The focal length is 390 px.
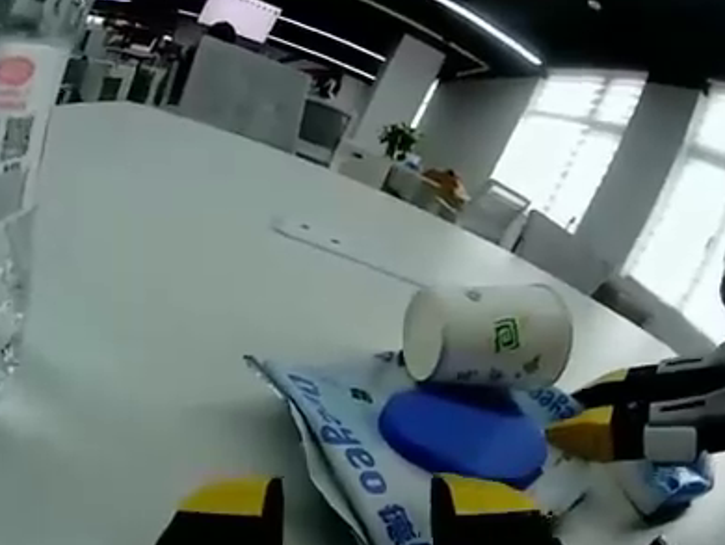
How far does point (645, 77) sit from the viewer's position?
2.496 metres

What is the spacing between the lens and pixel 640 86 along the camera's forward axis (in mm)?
2552

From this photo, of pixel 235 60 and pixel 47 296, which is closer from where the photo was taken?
pixel 47 296

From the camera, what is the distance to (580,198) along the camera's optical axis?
2973 millimetres

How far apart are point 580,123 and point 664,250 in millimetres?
1737

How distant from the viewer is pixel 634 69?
265.0 centimetres

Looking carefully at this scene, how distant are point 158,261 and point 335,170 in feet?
8.053

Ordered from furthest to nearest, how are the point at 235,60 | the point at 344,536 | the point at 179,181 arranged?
the point at 235,60 > the point at 179,181 > the point at 344,536

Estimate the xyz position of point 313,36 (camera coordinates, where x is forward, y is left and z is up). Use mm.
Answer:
(4913, 704, 3398)

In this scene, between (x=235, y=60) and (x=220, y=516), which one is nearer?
(x=220, y=516)

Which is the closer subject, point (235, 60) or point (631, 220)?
point (235, 60)

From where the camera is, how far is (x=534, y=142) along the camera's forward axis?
3843mm

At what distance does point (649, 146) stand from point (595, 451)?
322.6cm

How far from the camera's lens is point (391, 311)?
31.1 centimetres

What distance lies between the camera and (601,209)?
2.713 meters

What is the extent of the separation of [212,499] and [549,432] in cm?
19.4

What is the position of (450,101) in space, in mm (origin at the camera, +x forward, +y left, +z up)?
(5888, -1419, 2793)

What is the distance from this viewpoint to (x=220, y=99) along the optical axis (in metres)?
1.149

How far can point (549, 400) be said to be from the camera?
23.8 centimetres

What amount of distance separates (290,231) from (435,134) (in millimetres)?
6201

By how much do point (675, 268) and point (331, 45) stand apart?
509.5 cm

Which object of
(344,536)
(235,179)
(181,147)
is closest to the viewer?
(344,536)

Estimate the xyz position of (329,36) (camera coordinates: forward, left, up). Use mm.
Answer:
(5016, 475, 3456)
